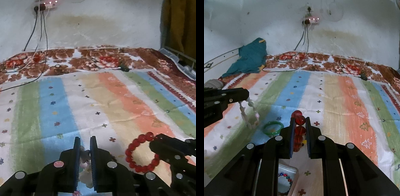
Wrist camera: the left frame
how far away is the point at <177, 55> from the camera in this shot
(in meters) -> 1.02 m
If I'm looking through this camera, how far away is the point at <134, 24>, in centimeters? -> 97 cm
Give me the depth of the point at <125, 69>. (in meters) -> 0.82 m
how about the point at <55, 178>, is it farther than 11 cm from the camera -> No
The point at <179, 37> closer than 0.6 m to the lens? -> No
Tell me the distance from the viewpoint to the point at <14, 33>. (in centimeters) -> 67 cm
